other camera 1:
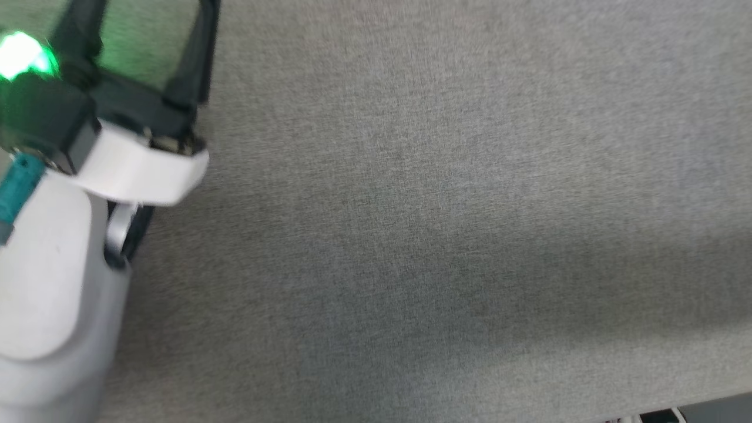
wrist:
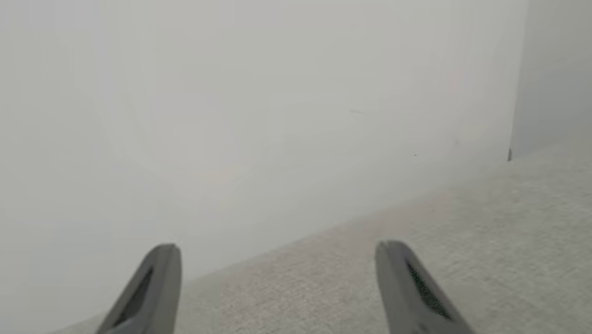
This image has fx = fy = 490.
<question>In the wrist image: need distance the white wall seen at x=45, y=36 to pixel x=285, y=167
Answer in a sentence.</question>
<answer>It's about 21.2 centimeters.</answer>
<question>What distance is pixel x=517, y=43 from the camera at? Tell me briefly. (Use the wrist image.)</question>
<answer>Close to 58.0 centimeters.</answer>
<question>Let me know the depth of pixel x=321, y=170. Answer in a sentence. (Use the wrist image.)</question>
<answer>It's 45.7 centimeters away.</answer>
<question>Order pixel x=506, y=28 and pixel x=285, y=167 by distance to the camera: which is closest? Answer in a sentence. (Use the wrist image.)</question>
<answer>Pixel x=285, y=167 sits closer.</answer>
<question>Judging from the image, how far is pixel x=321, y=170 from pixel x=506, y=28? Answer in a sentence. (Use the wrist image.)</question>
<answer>I get 28.6 centimeters.</answer>
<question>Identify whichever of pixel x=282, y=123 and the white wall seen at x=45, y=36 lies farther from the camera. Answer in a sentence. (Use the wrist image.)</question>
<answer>I'd go with pixel x=282, y=123.</answer>
